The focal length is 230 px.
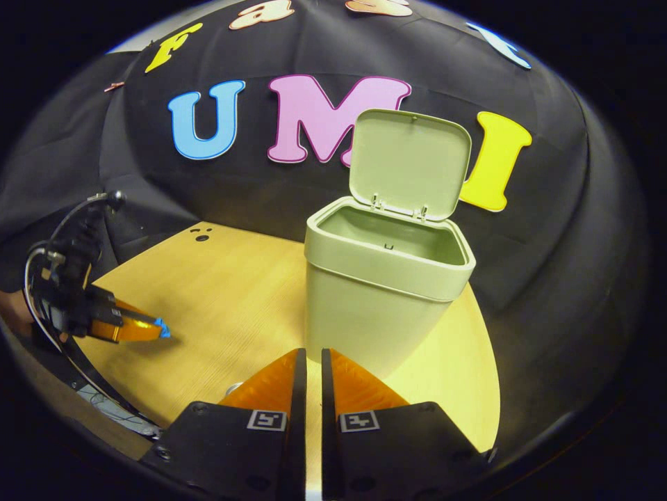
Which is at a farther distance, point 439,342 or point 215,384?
point 439,342

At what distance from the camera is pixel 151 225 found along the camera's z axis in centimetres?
73.1

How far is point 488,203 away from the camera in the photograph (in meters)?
0.46

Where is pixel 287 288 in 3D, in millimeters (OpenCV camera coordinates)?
(-114, 107, 539)

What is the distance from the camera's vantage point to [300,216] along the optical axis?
2.217 ft

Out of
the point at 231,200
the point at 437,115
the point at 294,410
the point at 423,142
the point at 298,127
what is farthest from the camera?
the point at 231,200

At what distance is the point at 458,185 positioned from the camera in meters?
0.30

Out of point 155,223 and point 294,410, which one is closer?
point 294,410

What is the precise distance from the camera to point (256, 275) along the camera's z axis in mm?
569

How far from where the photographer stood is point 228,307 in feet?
1.46

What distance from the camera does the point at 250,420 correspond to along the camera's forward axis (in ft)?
0.18

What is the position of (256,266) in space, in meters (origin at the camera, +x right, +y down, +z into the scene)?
(-0.220, 0.052, 0.607)

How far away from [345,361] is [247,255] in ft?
1.98

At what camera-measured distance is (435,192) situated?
324 millimetres

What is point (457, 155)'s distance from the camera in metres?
0.28

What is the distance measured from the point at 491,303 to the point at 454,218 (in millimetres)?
431

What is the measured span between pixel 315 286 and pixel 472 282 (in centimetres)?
62.4

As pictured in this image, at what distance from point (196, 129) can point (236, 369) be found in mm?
742

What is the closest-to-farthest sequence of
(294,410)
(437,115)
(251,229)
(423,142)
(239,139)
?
(294,410) → (423,142) → (437,115) → (239,139) → (251,229)

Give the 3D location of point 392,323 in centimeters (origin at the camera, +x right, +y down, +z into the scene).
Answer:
(6.8, 9.1, 23.1)

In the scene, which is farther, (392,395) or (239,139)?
(239,139)

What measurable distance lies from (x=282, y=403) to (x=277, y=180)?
0.63 m

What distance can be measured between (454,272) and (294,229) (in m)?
0.59
